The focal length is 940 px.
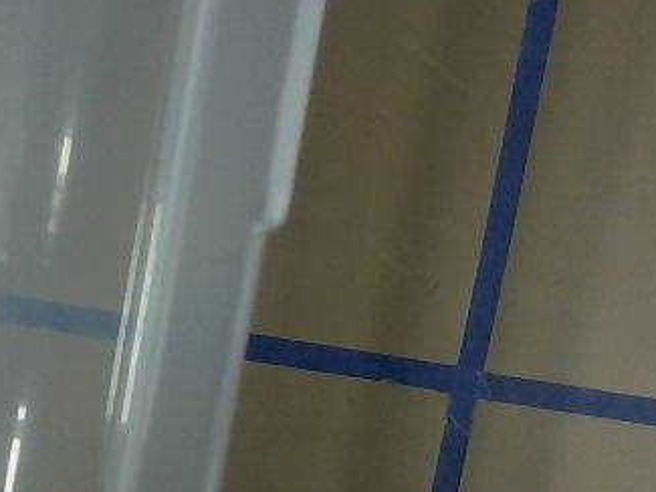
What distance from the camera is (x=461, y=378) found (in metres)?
0.338

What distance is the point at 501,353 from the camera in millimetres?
338

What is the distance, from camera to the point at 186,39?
0.309 meters

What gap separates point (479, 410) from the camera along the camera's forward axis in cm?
34.0

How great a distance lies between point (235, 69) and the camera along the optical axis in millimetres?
313

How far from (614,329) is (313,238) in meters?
0.113

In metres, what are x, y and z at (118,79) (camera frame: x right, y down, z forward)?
(-0.070, -0.056, 0.309)

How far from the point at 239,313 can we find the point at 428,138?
89mm

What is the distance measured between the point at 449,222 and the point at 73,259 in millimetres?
130

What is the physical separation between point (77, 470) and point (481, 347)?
149 mm

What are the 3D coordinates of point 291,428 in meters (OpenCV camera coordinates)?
(-0.013, 0.065, 0.334)

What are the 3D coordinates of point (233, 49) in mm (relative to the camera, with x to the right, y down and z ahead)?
(-32, -66, 311)

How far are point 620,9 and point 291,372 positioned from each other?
168 mm

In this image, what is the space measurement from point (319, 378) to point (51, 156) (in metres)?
0.120

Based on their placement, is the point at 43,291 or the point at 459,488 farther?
the point at 459,488

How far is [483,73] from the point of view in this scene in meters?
0.322

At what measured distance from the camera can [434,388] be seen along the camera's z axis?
337 millimetres

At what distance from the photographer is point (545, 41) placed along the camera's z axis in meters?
0.322

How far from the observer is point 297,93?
31.6cm
